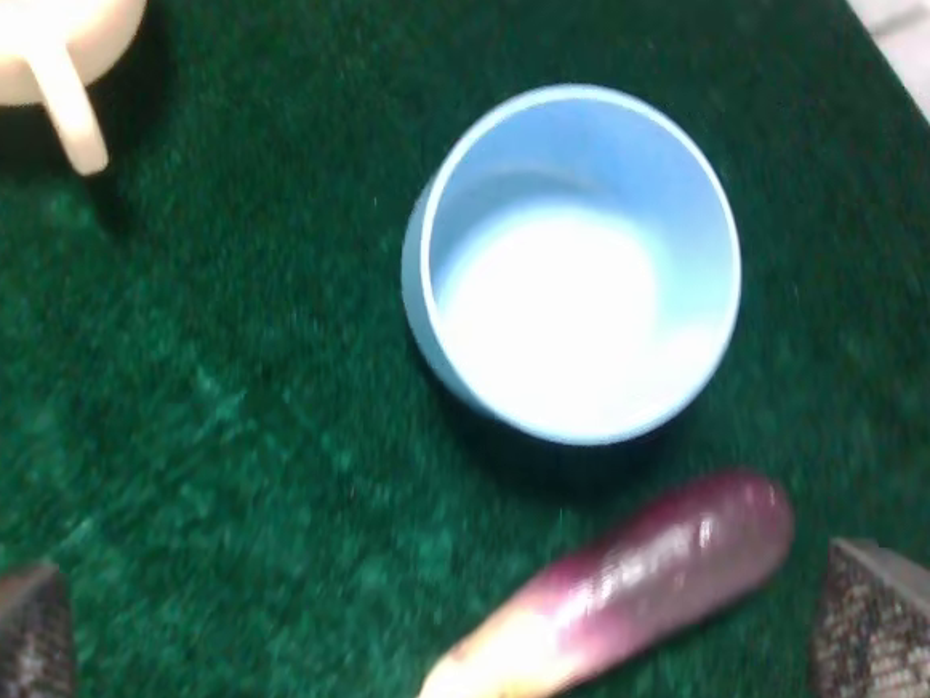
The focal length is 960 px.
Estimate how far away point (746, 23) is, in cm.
40.2
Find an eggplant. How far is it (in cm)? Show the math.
Position in the image: (711, 540)
Edges: (551, 565), (608, 667)
Span in pixels = √((608 − 551)² + (667 − 565)²) = 117 px
True span ≈ 4.0 cm
Distance from the camera = focal length × true span ÷ span in pixels = 960 × 4.0 ÷ 117 = 32.8 cm
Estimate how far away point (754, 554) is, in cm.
35.3
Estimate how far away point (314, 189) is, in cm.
35.2
